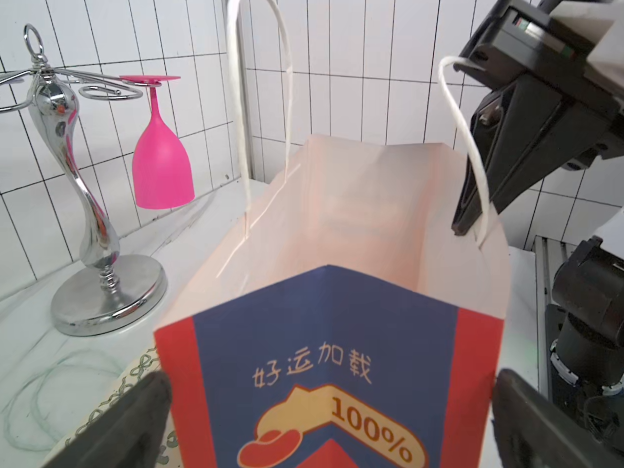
Operator: Gripper-to-paper bag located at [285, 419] alignment offset, please.
Robot: Left by 1.0cm, then down by 1.3cm
Operator: How far does the camera sit from the paper bag?
Robot: Approximately 10.0cm
